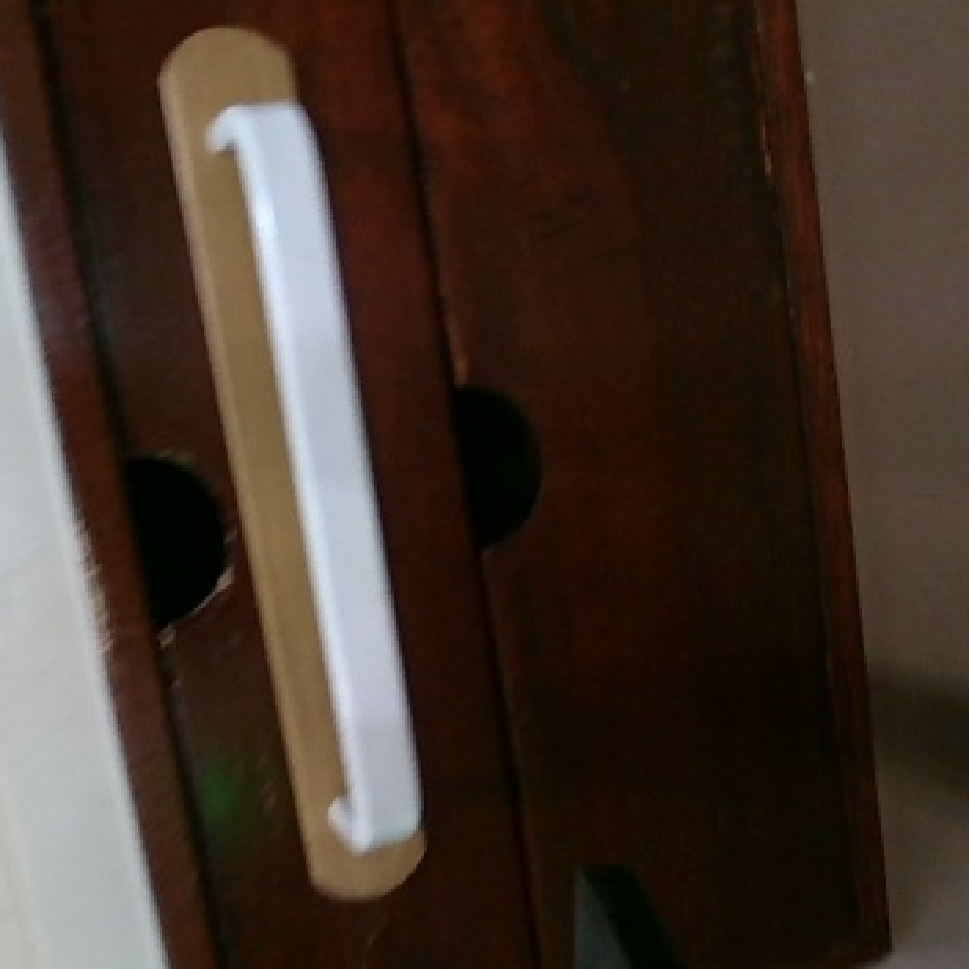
gripper axis vs the white bar handle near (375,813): inside 18 millimeters? no
Would the white bar handle remain out ahead of the end effector after it moves 52 millimeters forward? yes
